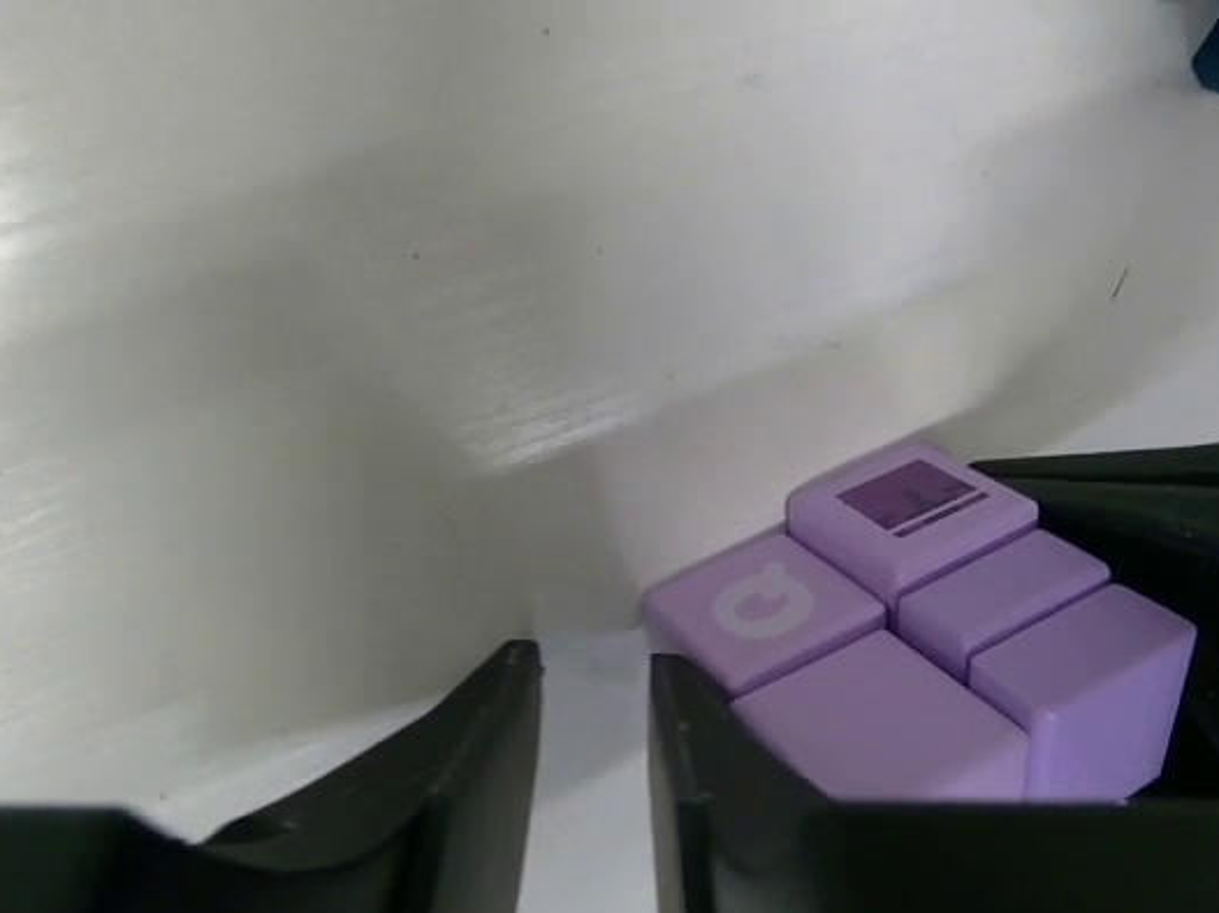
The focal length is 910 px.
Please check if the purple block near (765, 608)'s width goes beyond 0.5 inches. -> yes
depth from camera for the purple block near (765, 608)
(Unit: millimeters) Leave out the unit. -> 146
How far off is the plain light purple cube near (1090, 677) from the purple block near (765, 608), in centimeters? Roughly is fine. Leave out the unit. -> 5
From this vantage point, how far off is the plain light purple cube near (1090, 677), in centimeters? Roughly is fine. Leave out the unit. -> 12
